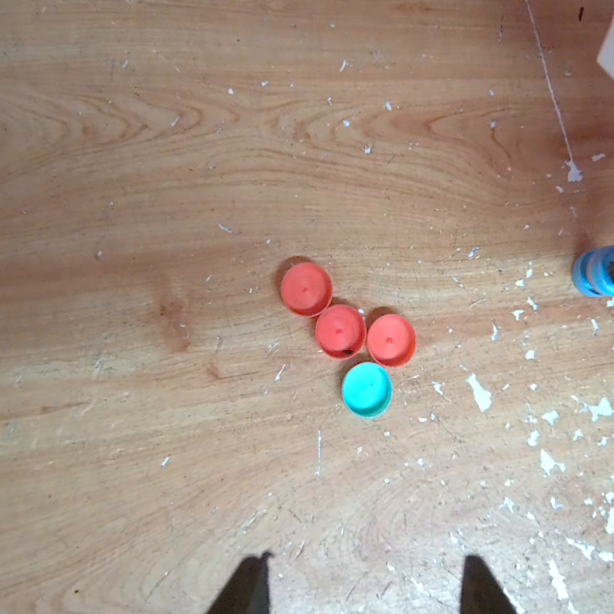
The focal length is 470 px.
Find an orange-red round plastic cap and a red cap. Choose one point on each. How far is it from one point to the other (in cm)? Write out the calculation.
Orange-red round plastic cap: at (307, 285), depth ~ 24.7 cm
Red cap: at (391, 341), depth ~ 25.2 cm
Difference in the image plane ~ 5.2 cm
Depth difference = 25.2 - 24.7 = 0.5 cm
Straight-line distance = sqrt(difference in the image plane**2 + depth difference**2) = sqrt(5.2**2 + 0.5**2) = 5.2 cm
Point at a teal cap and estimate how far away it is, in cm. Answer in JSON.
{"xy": [368, 388], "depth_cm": 24.6}
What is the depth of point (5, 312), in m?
0.223
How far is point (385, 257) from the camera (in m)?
0.261
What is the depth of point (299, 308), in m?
0.246
